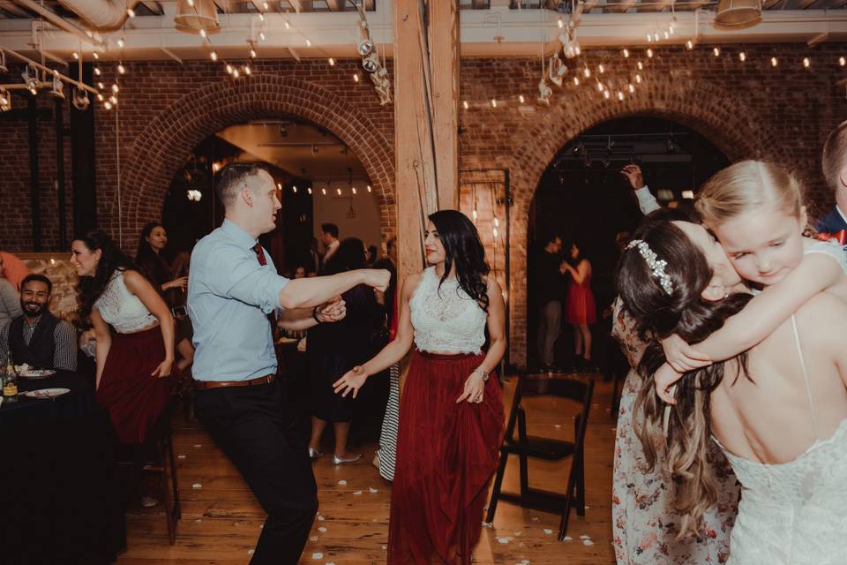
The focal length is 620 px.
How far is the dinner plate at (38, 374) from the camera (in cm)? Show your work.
Edge pixels: (17, 371), (53, 374)
True span ≈ 20.0 cm
Span in pixels = √((53 − 17)² + (374 − 371)²) = 36 px
Depth = focal length × true span ÷ span in pixels = 620 × 20.0 ÷ 36 = 344.4 cm
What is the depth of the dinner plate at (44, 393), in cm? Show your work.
Edge pixels: (25, 395), (70, 391)
True span ≈ 21.1 cm
Span in pixels = √((70 − 25)² + (395 − 391)²) = 45 px
Depth = focal length × true span ÷ span in pixels = 620 × 21.1 ÷ 45 = 290.7 cm
